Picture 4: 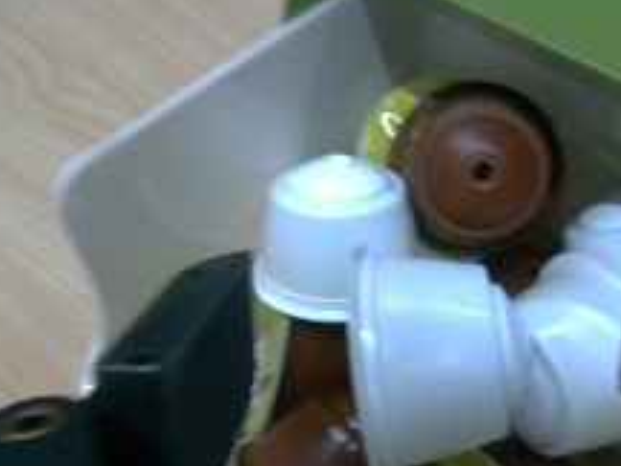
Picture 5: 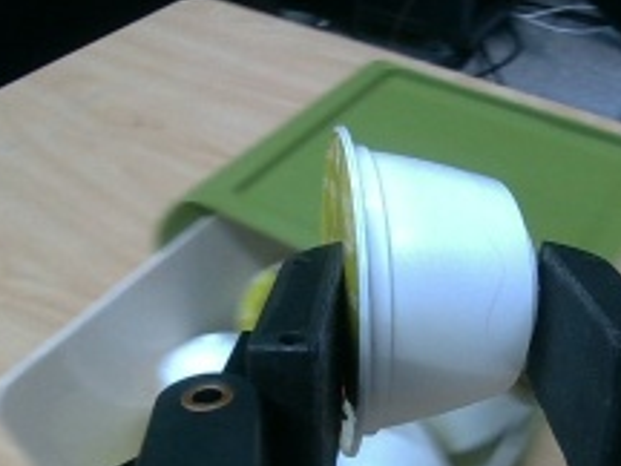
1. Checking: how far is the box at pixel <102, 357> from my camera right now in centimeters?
Around 22.5 centimetres
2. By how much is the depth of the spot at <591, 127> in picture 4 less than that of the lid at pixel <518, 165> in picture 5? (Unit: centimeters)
5.4 centimetres
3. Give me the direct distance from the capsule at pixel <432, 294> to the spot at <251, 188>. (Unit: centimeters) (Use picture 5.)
Around 15.1 centimetres
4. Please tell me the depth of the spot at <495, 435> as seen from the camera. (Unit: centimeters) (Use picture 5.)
Around 20.1 centimetres
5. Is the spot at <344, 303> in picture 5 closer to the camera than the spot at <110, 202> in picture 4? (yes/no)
Yes
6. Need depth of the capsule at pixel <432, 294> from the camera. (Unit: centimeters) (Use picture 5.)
Around 8.7 centimetres
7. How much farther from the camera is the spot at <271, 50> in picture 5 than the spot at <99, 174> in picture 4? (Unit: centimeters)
43.6 centimetres
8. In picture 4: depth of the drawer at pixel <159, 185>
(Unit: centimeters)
Around 16.4 centimetres
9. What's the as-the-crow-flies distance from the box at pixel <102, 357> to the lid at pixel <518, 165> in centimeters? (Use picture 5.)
Around 16.7 centimetres
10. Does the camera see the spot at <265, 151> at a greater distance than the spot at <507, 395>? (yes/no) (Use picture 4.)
Yes
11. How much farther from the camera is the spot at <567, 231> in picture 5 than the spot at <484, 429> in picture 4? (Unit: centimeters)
8.0 centimetres
